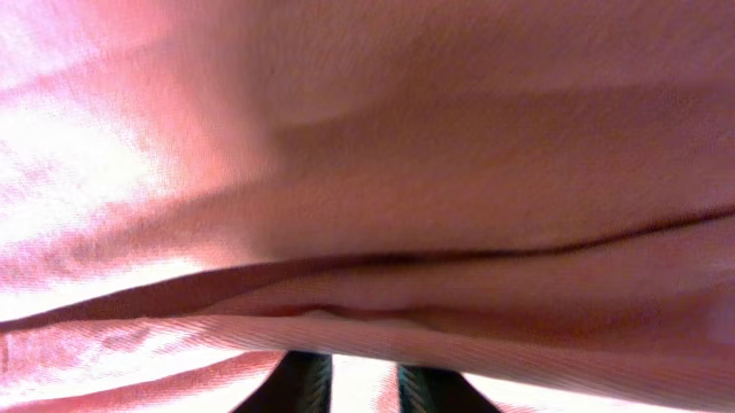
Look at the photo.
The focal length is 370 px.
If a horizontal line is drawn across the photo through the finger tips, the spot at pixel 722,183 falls above it.
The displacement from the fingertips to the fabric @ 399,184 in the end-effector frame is 0.3 inches right, 1.5 inches up and 0.4 inches forward.
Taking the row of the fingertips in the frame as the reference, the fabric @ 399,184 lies above it.
